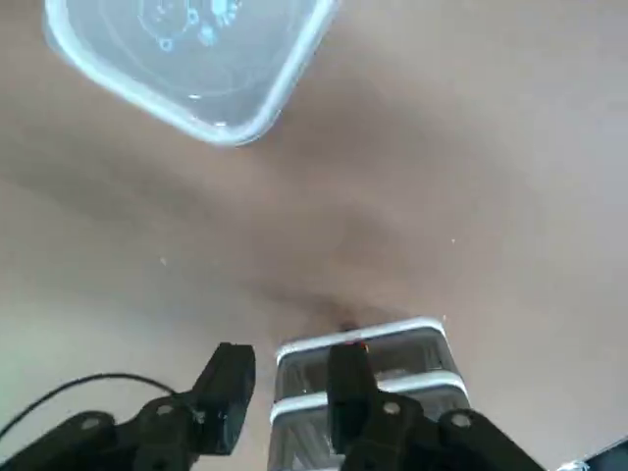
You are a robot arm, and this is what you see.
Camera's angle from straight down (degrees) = 32 deg
